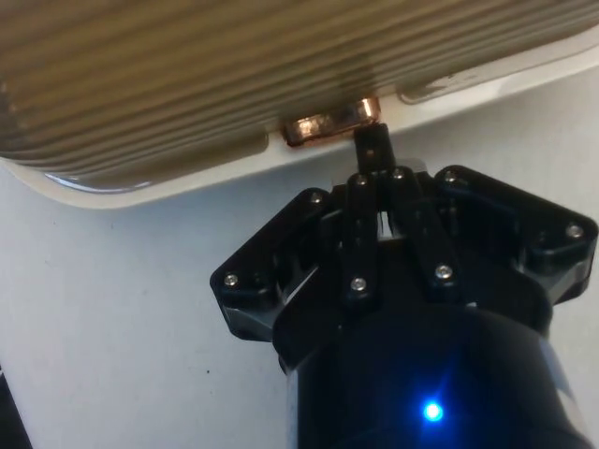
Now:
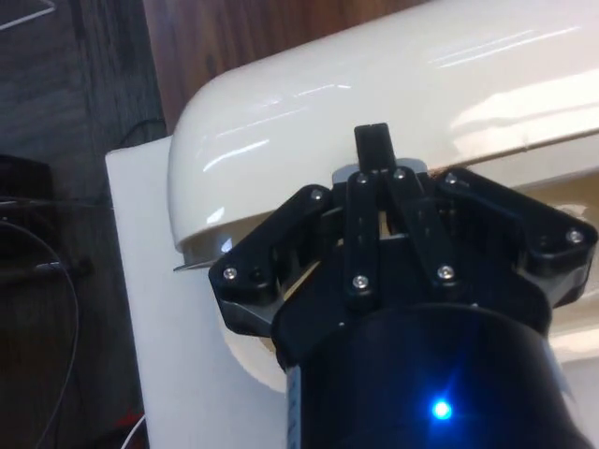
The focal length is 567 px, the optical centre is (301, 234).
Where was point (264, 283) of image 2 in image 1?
moved
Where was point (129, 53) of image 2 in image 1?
out of view
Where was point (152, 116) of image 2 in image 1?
out of view
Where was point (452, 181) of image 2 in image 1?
moved
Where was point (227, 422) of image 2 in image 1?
[74, 279]
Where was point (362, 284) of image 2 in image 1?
moved
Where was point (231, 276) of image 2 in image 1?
moved
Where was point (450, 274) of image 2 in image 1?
moved
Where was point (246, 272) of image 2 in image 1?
moved
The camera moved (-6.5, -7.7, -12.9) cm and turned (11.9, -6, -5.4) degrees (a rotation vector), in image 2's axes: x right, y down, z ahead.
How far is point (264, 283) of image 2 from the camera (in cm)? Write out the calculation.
Same point in image 1: it moved, so can't triangulate
Depth by eye ~ 16.6 cm
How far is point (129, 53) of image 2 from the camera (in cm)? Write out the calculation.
Same point in image 1: out of view, so can't triangulate
Depth by eye ~ 155.4 cm
